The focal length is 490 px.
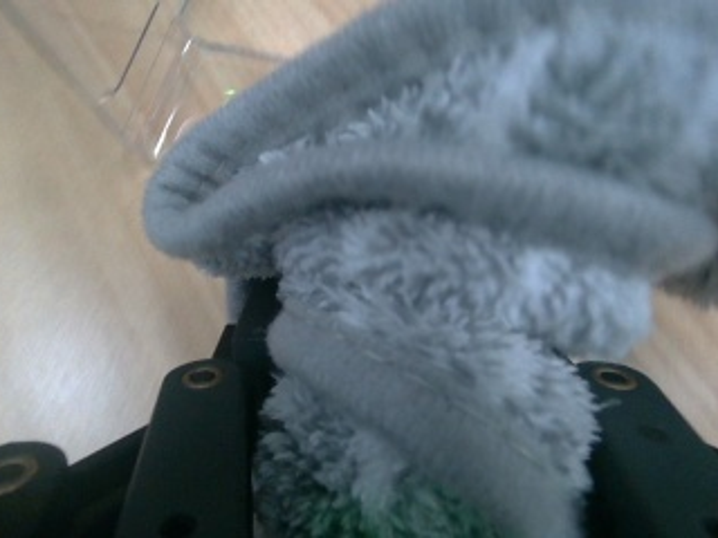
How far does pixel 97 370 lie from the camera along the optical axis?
4.80 inches

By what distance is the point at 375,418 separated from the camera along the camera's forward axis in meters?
0.067

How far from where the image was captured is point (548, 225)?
68mm

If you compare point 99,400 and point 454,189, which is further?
point 99,400

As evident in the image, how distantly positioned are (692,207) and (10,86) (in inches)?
7.09

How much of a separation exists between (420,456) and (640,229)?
4.3 centimetres

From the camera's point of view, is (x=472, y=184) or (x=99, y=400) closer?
(x=472, y=184)

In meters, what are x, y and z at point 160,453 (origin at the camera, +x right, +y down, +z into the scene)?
(-0.025, 0.023, 0.059)

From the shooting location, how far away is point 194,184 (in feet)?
0.258

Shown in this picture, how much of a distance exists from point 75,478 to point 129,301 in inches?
2.85

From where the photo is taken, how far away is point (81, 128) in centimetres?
14.2

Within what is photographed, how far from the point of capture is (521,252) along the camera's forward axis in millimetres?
68

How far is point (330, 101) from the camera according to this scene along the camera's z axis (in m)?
0.071

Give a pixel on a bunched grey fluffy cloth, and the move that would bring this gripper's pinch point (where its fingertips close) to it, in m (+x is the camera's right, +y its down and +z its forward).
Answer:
(485, 169), offset (0.014, -0.020, -0.045)

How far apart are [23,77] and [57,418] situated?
0.350ft

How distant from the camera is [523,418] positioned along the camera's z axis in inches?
2.52

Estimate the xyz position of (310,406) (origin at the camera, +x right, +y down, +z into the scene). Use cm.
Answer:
(-0.7, 2.1, 7.3)

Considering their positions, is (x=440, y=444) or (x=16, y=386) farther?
(x=16, y=386)
